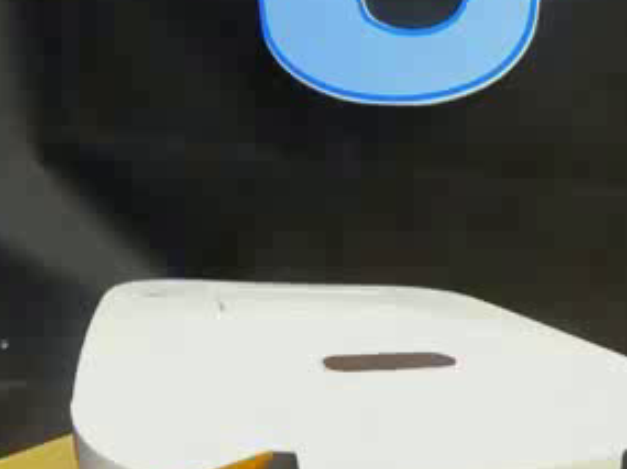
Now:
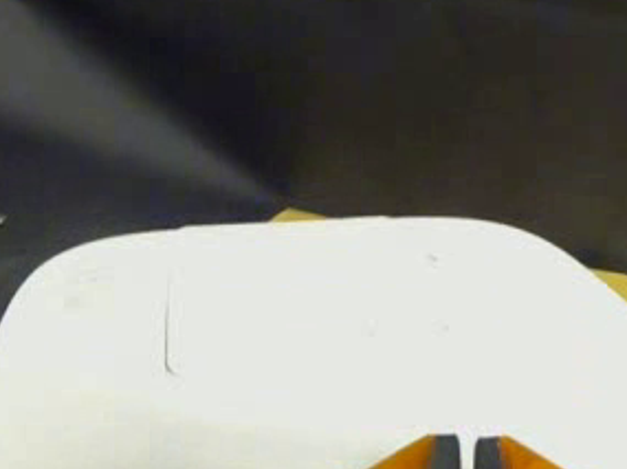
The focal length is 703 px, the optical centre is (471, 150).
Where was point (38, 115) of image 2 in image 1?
[48, 256]
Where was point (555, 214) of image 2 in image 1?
hidden
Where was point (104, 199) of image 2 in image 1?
hidden
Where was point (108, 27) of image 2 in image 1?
[116, 186]
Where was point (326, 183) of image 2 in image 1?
hidden
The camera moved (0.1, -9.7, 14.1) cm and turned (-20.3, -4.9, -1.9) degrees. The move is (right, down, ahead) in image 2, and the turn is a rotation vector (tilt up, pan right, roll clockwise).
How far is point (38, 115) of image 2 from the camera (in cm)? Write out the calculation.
Same point in image 1: (48, 256)
Lens distortion: too large to triangulate
Depth ≈ 60.9 cm
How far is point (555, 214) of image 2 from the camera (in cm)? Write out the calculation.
Same point in image 1: hidden, so can't triangulate
Depth ≈ 60.3 cm
